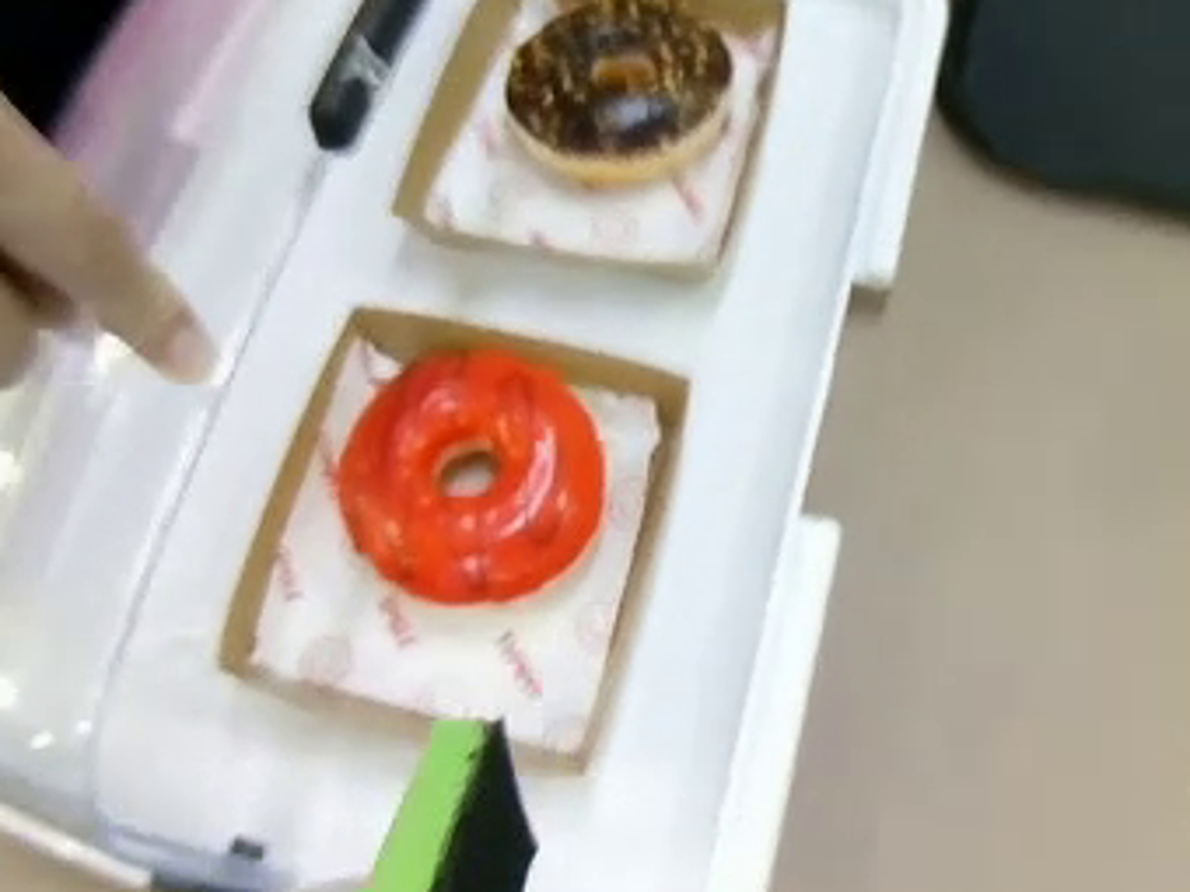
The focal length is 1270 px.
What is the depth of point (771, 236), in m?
0.50
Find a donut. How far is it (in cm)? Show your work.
Pixel: (491, 418)
Endpoints: (334, 477), (603, 477)
Span in pixels = 603 - 334 = 269 px
Physical span ≈ 9.2 cm
Depth = focal length · physical span / span in pixels = 1270 · 9.2 / 269 = 43.4 cm
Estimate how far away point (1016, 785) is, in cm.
40.7
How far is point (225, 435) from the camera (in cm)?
45.3
